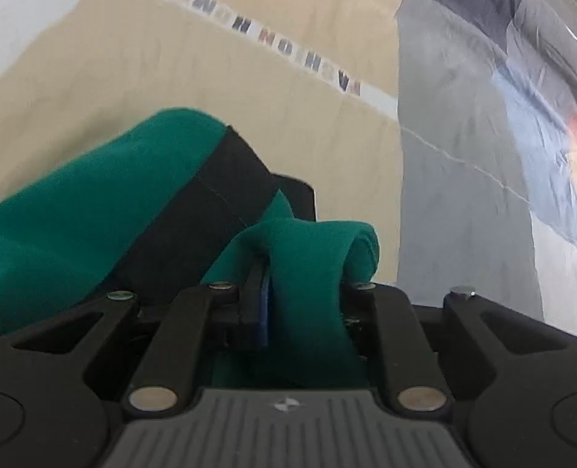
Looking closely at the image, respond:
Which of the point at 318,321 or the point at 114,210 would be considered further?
the point at 114,210

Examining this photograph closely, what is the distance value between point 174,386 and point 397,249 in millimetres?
212

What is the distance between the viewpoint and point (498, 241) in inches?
13.11

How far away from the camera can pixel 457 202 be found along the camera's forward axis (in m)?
0.32

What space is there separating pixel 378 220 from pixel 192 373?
0.21 m

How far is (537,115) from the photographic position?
0.52 meters

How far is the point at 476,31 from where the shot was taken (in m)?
0.49

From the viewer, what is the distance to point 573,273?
0.40 m

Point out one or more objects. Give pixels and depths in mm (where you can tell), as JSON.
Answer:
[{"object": "green garment", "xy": [58, 237], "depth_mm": 131}, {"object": "black band", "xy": [198, 214]}]

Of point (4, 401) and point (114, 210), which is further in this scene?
point (114, 210)

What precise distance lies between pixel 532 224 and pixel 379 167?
0.19 metres

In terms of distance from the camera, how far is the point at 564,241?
415 millimetres

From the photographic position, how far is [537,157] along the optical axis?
18.20 inches

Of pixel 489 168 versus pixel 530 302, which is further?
pixel 489 168

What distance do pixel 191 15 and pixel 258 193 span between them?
0.17 metres

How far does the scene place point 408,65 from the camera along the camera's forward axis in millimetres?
394

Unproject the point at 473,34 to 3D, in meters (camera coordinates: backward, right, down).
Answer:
(-0.488, 0.227, -0.236)

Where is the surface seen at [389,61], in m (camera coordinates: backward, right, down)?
(-0.379, 0.090, -0.151)
